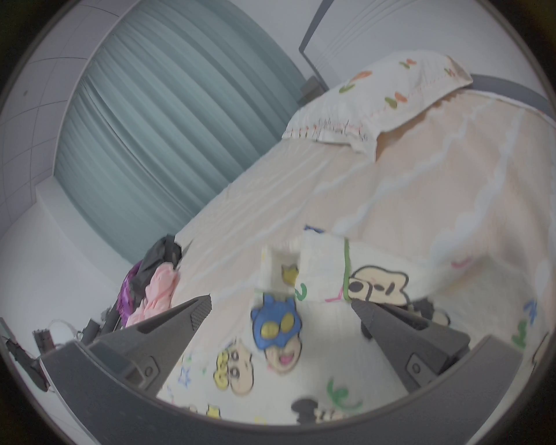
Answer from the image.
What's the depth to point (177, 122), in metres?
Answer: Roughly 1.006 metres
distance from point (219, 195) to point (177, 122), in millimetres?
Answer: Roughly 837 millimetres
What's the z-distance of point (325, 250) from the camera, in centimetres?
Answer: Roughly 10.4 centimetres
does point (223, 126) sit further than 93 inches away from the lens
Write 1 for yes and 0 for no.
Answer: 0
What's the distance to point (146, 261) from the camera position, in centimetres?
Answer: Roughly 41.5 centimetres
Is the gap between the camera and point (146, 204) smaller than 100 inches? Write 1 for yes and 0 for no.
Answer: 1
